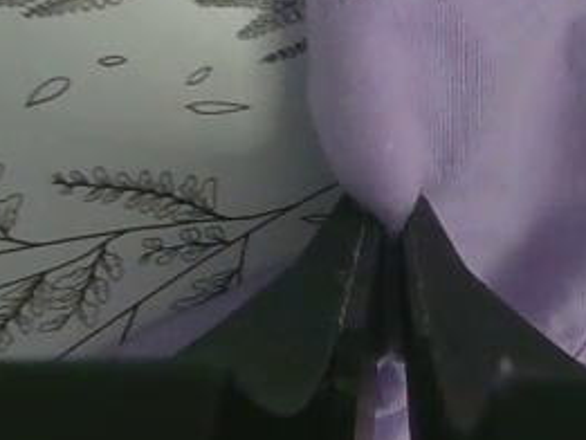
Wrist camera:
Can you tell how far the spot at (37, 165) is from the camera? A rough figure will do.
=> I'd estimate 12 cm.
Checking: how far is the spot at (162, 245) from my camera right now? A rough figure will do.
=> It's about 14 cm away.
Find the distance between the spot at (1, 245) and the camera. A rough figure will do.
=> That's 13 cm.
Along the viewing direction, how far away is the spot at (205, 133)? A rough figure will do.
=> 13 cm or so.
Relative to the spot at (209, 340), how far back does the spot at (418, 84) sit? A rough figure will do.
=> Around 4 cm deeper.
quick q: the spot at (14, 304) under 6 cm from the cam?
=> No
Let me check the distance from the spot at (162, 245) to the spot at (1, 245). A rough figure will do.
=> About 2 cm.
